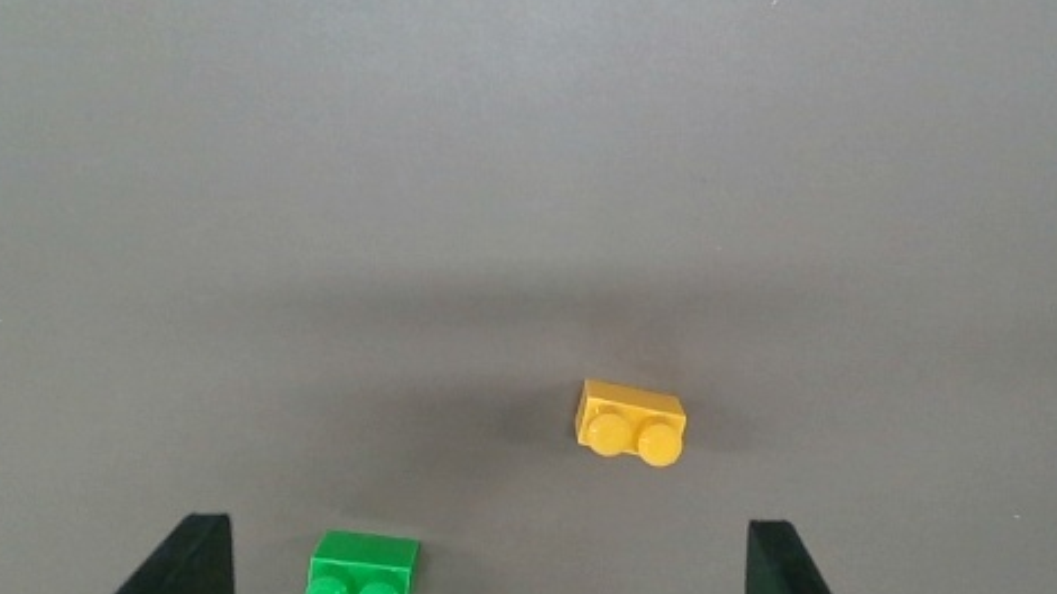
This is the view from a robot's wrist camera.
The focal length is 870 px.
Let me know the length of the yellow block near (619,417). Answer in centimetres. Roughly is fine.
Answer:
~6 cm
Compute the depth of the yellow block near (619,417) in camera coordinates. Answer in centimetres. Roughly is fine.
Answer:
~52 cm
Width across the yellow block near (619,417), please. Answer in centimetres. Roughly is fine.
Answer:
~4 cm
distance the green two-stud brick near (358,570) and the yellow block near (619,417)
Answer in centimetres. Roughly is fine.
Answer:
~19 cm
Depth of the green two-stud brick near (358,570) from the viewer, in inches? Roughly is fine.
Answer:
~21 in
